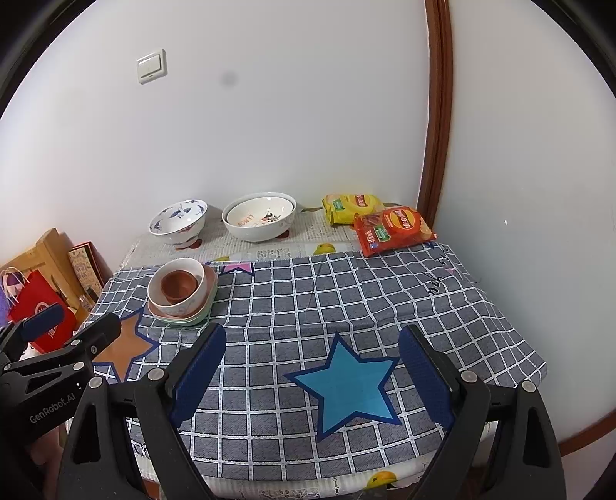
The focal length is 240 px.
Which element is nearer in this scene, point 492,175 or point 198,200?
point 492,175

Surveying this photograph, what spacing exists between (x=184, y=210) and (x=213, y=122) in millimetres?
275

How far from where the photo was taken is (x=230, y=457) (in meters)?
0.220

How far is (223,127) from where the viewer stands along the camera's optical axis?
1.755 feet

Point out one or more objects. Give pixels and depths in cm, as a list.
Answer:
- blue star [347, 385]: 30.7 cm

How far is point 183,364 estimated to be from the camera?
0.077 metres

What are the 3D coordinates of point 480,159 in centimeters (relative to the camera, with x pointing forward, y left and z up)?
(45.9, -43.4, 26.5)

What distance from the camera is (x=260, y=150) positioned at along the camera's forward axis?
0.593 m

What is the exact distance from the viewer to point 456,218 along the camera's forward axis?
619 mm

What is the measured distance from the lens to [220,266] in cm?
50.7

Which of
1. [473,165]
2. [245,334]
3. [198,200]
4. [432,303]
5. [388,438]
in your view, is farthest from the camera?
[198,200]

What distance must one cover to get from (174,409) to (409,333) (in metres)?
0.105

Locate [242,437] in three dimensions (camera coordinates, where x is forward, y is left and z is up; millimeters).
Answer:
(246, 95, -237)

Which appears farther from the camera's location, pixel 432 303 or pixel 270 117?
pixel 270 117

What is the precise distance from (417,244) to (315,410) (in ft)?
1.456

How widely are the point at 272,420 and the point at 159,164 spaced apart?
0.706 metres

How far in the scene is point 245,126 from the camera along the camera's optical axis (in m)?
0.545

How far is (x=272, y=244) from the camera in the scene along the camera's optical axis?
0.575 m
